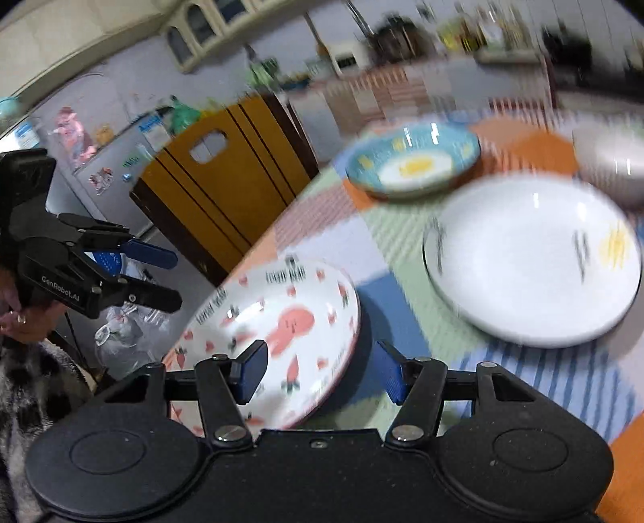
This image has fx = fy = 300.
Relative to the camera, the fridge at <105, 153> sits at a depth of 933 mm.
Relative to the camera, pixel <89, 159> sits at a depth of 902 mm.
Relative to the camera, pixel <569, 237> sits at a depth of 193 mm.
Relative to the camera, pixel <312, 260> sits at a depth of 310 mm.
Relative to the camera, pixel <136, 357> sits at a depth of 1266 mm.
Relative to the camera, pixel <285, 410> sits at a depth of 226 mm.
